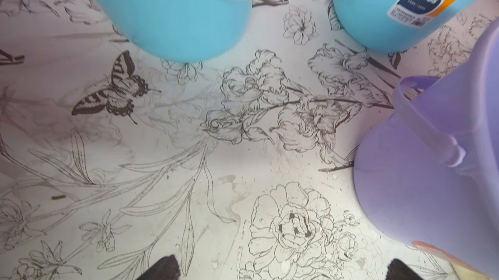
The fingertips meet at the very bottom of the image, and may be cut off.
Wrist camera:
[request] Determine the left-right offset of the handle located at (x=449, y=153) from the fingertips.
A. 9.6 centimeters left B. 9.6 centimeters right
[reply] B
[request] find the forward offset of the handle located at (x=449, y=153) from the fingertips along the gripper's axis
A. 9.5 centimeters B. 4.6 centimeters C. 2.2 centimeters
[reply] B
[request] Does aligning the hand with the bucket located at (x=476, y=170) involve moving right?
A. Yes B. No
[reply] A
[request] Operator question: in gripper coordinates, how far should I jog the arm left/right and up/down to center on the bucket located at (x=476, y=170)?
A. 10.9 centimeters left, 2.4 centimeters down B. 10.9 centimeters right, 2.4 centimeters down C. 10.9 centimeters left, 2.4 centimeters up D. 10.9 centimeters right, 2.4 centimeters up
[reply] D
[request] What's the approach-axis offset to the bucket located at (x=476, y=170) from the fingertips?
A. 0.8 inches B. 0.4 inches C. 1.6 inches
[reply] C
